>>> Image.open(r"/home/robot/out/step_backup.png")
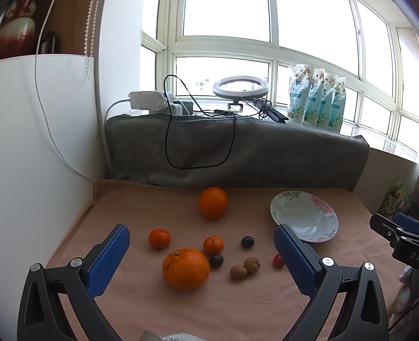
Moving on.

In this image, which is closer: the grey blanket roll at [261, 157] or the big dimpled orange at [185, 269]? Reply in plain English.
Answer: The big dimpled orange, by the look of it.
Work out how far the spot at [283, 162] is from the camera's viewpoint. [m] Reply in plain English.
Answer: Its depth is about 0.413 metres.
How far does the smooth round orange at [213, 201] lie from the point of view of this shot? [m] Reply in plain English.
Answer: Roughly 0.352 metres.
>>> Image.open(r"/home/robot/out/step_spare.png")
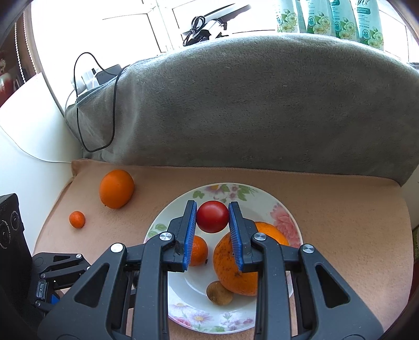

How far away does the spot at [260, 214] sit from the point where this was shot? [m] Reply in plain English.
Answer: I'd say 0.175 metres.
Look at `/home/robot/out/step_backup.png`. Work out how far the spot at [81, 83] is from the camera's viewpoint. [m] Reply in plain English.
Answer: 0.279 metres from the camera.
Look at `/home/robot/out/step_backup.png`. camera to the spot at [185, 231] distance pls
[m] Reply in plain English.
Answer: Looks like 0.333 metres.
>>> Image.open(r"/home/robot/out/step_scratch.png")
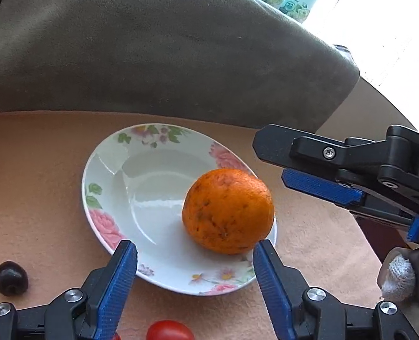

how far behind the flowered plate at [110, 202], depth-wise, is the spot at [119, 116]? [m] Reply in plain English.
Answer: Around 0.085 metres deeper.
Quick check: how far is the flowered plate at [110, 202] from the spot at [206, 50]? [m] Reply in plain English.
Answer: My estimate is 0.183 metres.
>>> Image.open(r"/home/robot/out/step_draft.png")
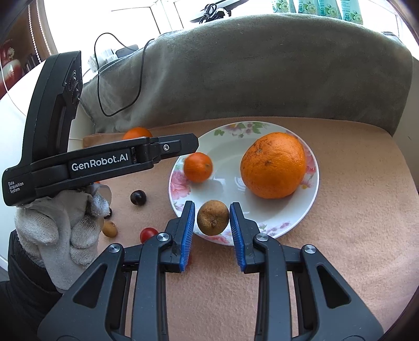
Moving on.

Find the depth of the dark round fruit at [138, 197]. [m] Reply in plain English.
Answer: Roughly 0.217 metres.
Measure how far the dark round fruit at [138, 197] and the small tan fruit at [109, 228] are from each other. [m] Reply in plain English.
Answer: Roughly 0.067 metres.
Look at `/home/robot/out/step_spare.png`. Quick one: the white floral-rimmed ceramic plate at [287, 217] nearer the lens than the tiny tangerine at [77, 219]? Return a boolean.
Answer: true
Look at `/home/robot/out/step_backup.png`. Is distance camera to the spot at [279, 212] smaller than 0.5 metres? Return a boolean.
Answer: true
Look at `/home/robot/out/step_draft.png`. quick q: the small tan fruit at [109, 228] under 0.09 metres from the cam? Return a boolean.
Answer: false
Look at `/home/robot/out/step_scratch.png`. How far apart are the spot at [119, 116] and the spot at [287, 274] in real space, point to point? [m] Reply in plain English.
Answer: Estimated: 0.251 metres.
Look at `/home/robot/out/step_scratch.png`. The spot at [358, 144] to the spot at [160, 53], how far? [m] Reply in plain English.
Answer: I get 0.208 metres.
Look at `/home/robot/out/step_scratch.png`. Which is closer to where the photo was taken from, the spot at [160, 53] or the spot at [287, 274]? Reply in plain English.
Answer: The nearer one is the spot at [287, 274].
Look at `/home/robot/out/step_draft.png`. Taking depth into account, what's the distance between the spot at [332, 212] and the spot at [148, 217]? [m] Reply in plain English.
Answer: Best guess: 0.235 metres.
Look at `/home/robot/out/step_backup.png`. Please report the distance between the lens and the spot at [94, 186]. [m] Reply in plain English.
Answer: Its depth is about 0.381 metres.
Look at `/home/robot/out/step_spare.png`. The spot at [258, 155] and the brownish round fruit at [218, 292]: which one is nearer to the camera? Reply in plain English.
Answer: The brownish round fruit at [218, 292], by the look of it.
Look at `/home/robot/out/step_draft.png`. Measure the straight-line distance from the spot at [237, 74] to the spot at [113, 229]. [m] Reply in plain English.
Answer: My estimate is 0.294 metres.
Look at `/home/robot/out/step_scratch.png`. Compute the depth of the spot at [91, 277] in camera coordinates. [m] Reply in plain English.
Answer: Depth: 0.084 metres.
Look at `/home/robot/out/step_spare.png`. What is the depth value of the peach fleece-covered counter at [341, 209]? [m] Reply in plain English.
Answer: 0.151 metres or so.
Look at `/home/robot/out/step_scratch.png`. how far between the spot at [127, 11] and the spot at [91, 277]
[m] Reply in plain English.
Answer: I get 0.207 metres.
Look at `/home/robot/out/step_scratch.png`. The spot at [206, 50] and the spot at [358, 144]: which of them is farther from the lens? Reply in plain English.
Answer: It's the spot at [206, 50].
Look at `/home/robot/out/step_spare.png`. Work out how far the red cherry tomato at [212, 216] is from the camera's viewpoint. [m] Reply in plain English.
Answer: 0.109 metres.
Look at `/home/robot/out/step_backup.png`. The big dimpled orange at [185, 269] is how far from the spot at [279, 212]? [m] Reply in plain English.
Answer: Estimated: 0.259 metres.
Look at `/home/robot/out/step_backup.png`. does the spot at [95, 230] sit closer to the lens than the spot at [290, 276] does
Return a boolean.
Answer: false
